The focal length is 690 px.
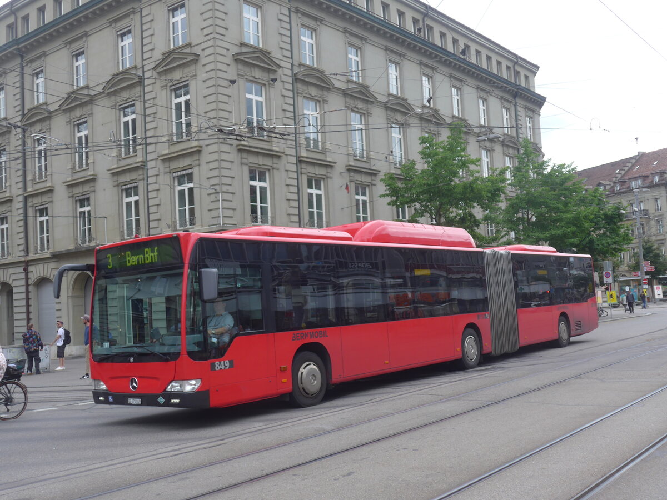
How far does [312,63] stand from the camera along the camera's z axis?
1146 inches

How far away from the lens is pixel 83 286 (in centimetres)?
3130

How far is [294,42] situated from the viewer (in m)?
28.0

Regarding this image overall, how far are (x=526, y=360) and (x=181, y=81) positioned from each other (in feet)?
53.9

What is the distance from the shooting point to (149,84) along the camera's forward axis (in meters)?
27.2

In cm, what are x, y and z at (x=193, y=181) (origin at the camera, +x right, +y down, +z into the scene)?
(-516, -252, 2542)

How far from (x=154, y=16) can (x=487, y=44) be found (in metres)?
22.8

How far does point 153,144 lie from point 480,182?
1335cm

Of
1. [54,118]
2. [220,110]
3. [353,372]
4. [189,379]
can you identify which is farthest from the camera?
[54,118]

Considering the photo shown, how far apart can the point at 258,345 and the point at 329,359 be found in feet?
5.90

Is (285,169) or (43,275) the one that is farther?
(43,275)

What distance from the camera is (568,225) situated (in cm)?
3712

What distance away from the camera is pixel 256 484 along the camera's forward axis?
20.4 feet

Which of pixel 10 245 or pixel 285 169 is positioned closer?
pixel 285 169

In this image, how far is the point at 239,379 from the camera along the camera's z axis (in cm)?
993

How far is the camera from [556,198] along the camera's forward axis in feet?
123

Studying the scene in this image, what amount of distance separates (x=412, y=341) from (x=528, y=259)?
6.62 m

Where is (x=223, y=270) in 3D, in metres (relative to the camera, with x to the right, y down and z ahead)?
(-1.59, 0.30, 9.96)

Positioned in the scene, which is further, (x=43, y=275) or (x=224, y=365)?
(x=43, y=275)

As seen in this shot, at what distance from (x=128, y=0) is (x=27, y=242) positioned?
42.6 feet

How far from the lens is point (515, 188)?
41125 millimetres

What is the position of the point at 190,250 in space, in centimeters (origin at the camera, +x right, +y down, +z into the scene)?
(-198, 0, 962)

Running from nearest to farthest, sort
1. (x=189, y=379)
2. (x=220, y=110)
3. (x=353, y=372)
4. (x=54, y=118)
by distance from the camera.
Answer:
(x=189, y=379), (x=353, y=372), (x=220, y=110), (x=54, y=118)
